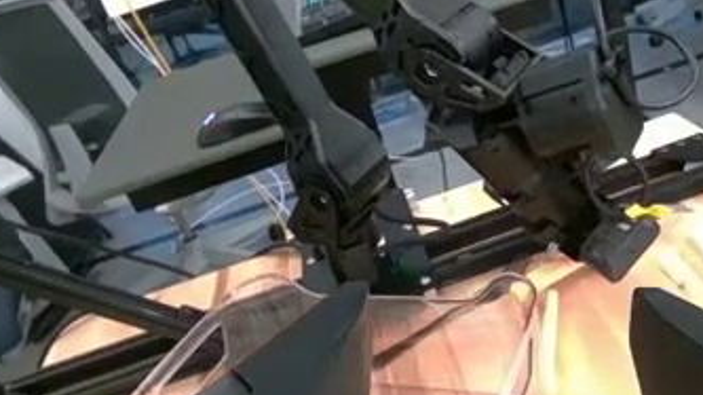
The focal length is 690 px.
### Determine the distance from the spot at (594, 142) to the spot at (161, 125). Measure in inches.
36.0 inches.

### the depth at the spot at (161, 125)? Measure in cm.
121.0 centimetres.

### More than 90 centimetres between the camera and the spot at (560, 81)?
No.

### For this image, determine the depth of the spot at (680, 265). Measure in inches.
21.7 inches.

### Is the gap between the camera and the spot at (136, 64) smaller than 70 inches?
No.

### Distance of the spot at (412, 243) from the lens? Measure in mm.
659 millimetres.

